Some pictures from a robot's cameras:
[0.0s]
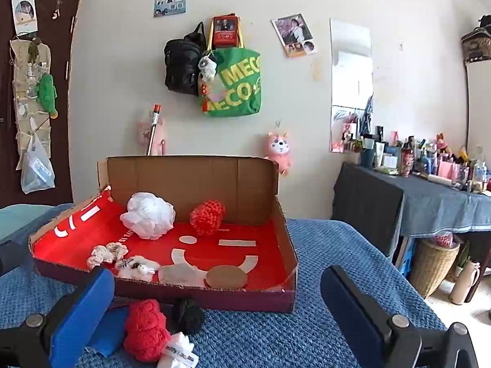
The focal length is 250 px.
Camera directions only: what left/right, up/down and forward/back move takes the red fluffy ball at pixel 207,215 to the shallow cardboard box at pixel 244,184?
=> 6.9 centimeters right, then 5.7 centimeters up, then 4.4 centimeters forward
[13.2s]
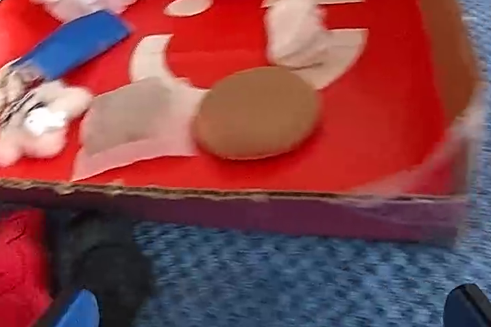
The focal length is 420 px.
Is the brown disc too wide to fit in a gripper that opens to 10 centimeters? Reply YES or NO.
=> NO
